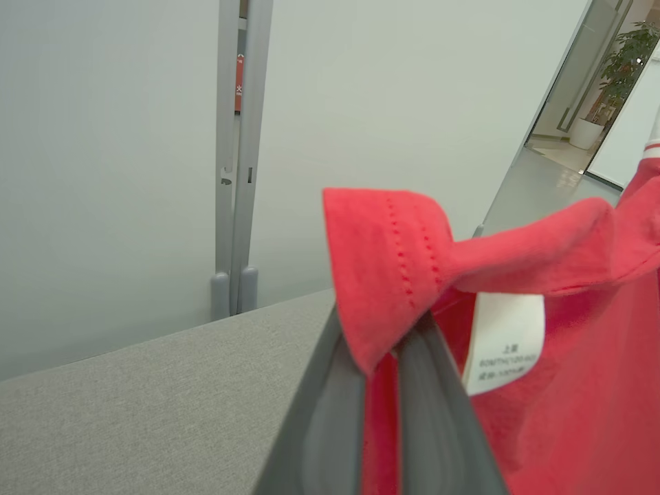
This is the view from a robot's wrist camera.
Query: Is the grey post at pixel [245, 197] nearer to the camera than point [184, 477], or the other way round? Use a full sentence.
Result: Between point [184, 477] and the grey post at pixel [245, 197], the one closer to the camera is point [184, 477].
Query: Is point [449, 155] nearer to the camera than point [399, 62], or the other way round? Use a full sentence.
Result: Between point [399, 62] and point [449, 155], the one closer to the camera is point [399, 62].
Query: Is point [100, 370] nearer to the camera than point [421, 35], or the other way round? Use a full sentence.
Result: Between point [421, 35] and point [100, 370], the one closer to the camera is point [100, 370].
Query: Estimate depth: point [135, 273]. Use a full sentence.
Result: From where the picture was taken, point [135, 273] is about 0.716m away.
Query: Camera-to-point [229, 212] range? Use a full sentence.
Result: From the lens, point [229, 212] is about 0.744m away.
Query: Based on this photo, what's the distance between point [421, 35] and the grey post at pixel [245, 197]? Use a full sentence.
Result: Point [421, 35] and the grey post at pixel [245, 197] sit about 0.543m from each other.
